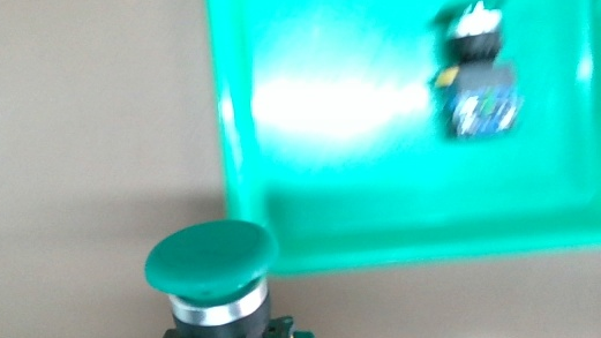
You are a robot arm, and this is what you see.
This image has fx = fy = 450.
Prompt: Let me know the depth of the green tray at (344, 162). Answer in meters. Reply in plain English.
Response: Seen from the camera, the green tray at (344, 162) lies at a depth of 0.288 meters.

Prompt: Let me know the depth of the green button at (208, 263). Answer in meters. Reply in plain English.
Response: Seen from the camera, the green button at (208, 263) lies at a depth of 0.125 meters.

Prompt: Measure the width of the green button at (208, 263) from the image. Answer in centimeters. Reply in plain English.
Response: A gripper closing on the green button at (208, 263) needs an opening of about 3.6 centimeters.

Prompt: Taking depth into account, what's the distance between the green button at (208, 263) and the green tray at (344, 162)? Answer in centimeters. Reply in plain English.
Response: The estimated distance from the green tray at (344, 162) to the green button at (208, 263) is 18.0 centimeters.

